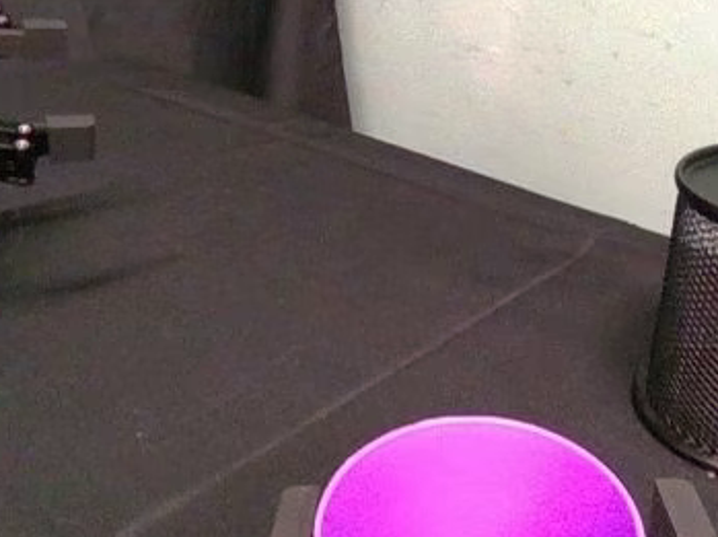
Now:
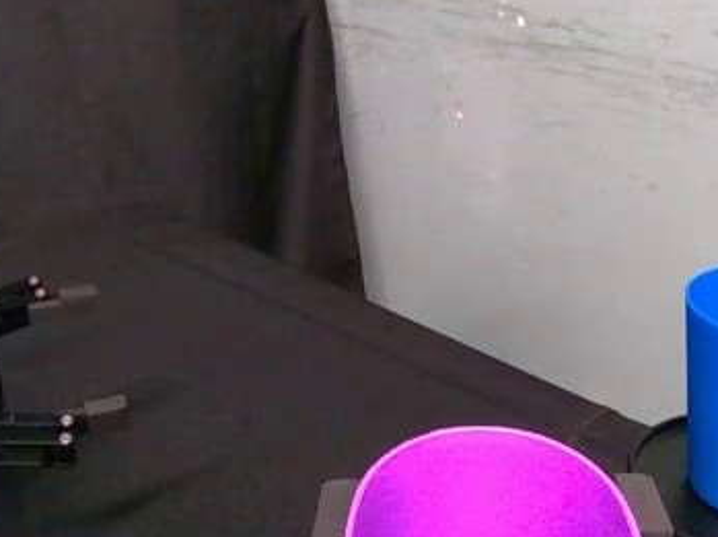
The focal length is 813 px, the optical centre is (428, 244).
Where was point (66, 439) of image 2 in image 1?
[23, 145]
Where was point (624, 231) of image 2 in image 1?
[636, 98]
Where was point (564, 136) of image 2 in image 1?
out of view
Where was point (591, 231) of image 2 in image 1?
[600, 100]
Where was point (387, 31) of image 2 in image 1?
out of view
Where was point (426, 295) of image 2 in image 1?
hidden
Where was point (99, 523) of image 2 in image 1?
[61, 293]
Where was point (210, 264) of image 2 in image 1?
[196, 102]
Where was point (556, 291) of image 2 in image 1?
[559, 170]
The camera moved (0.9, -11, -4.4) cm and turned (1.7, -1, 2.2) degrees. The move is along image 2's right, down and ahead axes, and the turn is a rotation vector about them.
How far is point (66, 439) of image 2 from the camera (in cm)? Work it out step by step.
Same point in image 1: (23, 145)
Lens distortion: small
With the camera's turn undone = (23, 145) rotated by (-1.7, 1, -2.2) degrees = (39, 185)
Disparity in y = 185 - 439 = -254 px
Pixels from centre = 185 - 244 = -59 px
Depth = (focal length * move down - pixels from centre * move ahead) / disparity = (813 * (-11) - (-59) * (-4.4)) / (-254) = (-8943 - 259.6) / (-254) = -9202.6 / (-254) = 36.2 cm
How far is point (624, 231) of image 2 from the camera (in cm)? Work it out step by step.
Same point in image 1: (636, 98)
Lens distortion: small
With the camera's turn undone = (636, 98) rotated by (-1.7, 1, -2.2) degrees = (645, 114)
Disparity in y = 114 - 231 = -117 px
Pixels from centre = 114 - 244 = -130 px
Depth = (focal length * move down - pixels from centre * move ahead) / disparity = (813 * (-11) - (-130) * (-4.4)) / (-117) = (-8943 - 572) / (-117) = -9515 / (-117) = 81.3 cm
